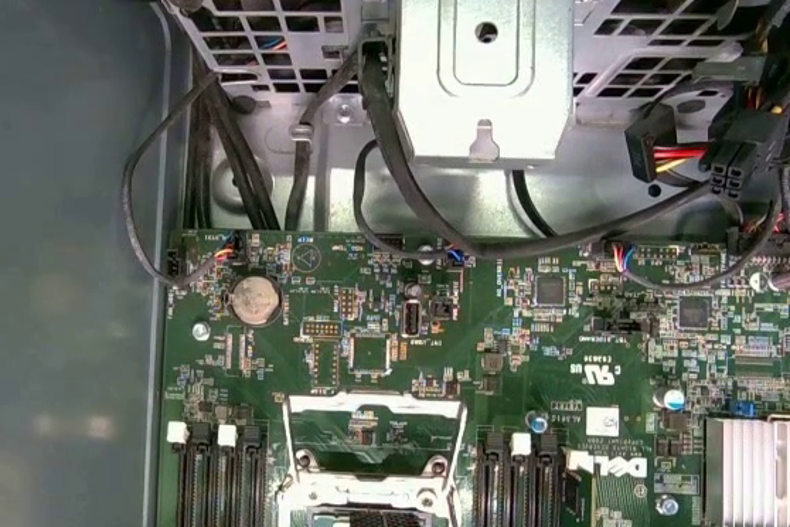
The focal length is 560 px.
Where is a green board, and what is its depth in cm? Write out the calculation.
Position in the image: (552, 337)
Endpoints: (163, 421), (703, 435)
Apparent size = √((703 − 163)² + (435 − 421)²) = 540 px
Actual size ≈ 22.5 cm
Distance from the camera = focal length × actual size ÷ apparent size = 560 × 22.5 ÷ 540 = 23.3 cm
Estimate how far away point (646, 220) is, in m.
0.217
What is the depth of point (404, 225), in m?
0.250
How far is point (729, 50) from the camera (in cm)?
19.4
